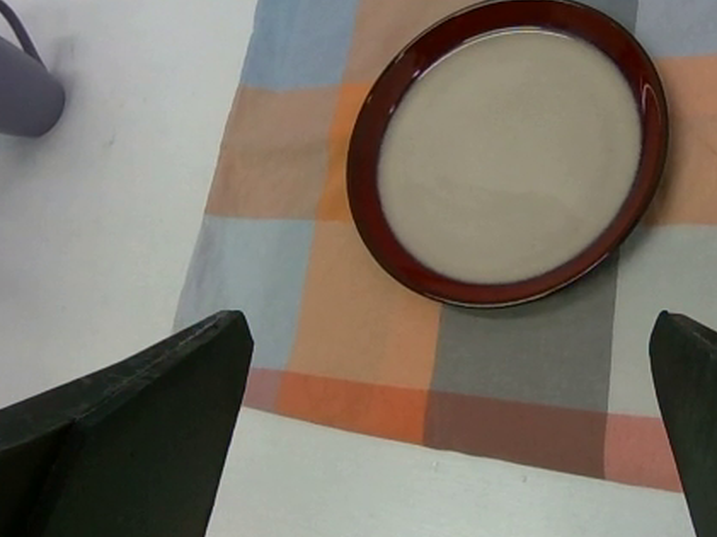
**hmm, the plate located at column 510, row 138... left of my hand or right? Reply in plain English.**
My answer: right.

**After going 10 centimetres forward, am I still short of the plate located at column 510, row 138?**
Yes

